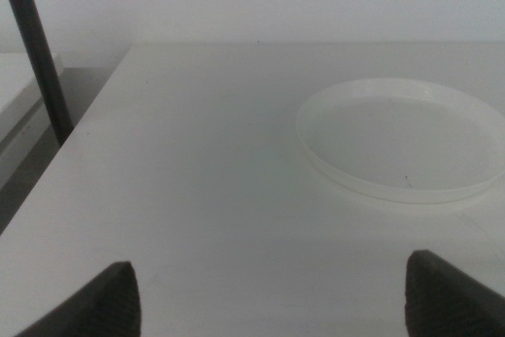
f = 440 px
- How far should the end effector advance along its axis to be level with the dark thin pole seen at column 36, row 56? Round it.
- 29 cm
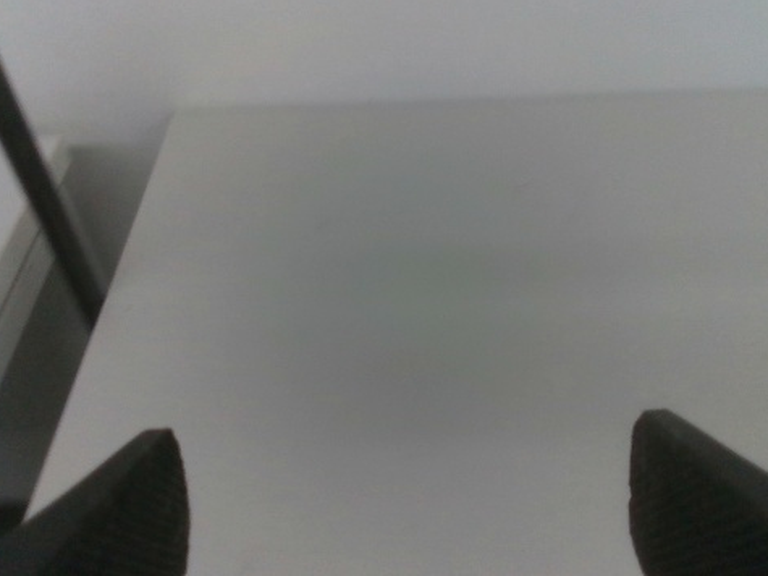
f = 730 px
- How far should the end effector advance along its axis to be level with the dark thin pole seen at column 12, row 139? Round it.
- 29 cm
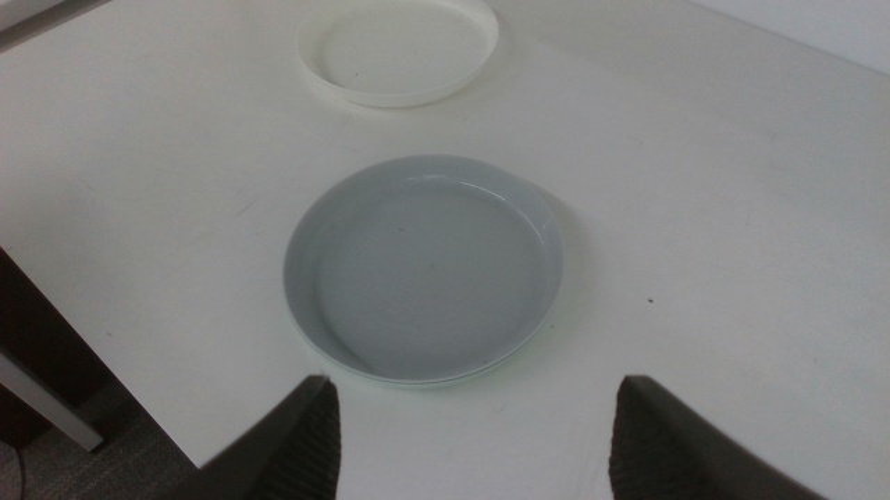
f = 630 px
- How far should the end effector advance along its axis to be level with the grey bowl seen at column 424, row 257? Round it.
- 30 cm
